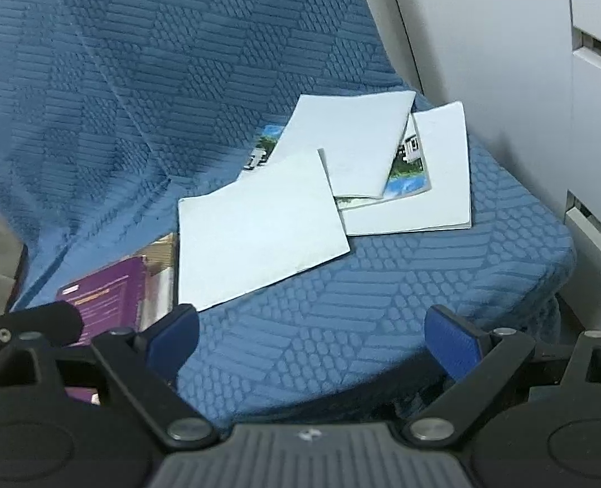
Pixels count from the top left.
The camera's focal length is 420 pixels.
Input: Say which is nearer to the lens: the point at (275, 129) or the point at (529, 359).
Output: It looks like the point at (529, 359) is nearer.
Input: Say which is nearer to the lens: the point at (164, 18) or the point at (600, 113).
Output: It looks like the point at (600, 113) is nearer.
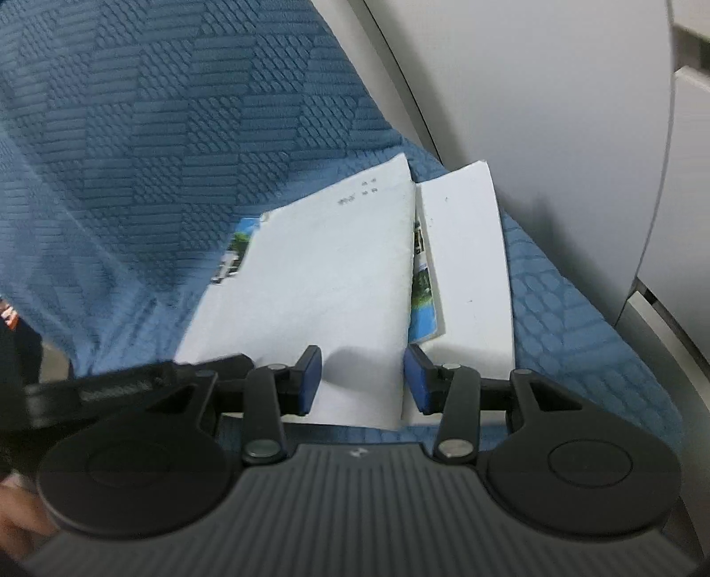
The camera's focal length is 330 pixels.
Input: Say which is nearer to the lens: the point at (108, 203) or the point at (402, 513).
Output: It looks like the point at (402, 513) is nearer.
Input: Say which is nearer to the lens: the point at (321, 214) or the point at (541, 393).
Output: It looks like the point at (541, 393) is nearer.
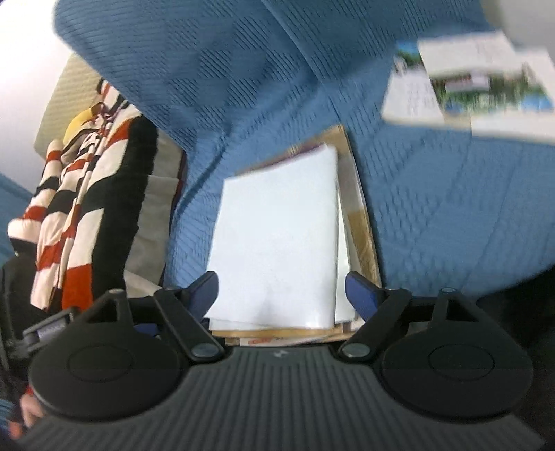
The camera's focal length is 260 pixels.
Input: Say which is nearer to the lens: the point at (468, 61) or the point at (163, 51).
Output: It looks like the point at (468, 61) is nearer.
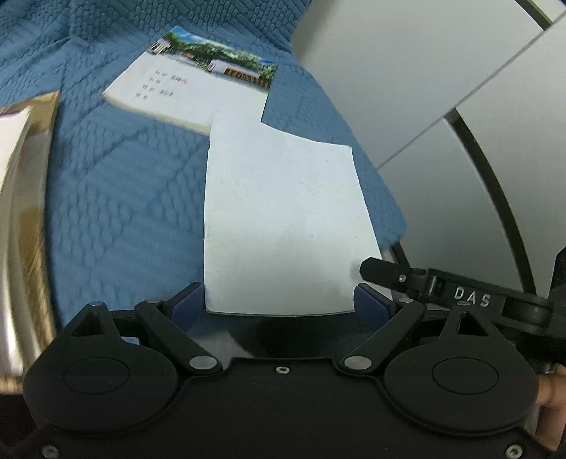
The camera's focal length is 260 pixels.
Input: Say which is nearer to the lens: the point at (359, 166) or the point at (86, 314).
Output: It looks like the point at (86, 314) is nearer.
